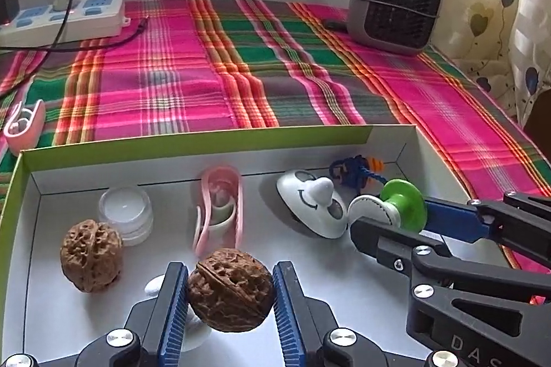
### Does the walnut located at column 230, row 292 fail to be farther from the camera than the pink clip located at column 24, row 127?
[A] yes
[B] no
A

### For a person standing opposite the camera and facing it, which side of the pink clip is the walnut on from their point of view, left or right?
[A] right
[B] left
B

### Which would a tape measure from the camera show a bigger reading for, the pink clip or the walnut?
[A] the walnut
[B] the pink clip
B

### Would swinging the camera left bring the pink clip closer to the middle of the image?
[A] no
[B] yes
B

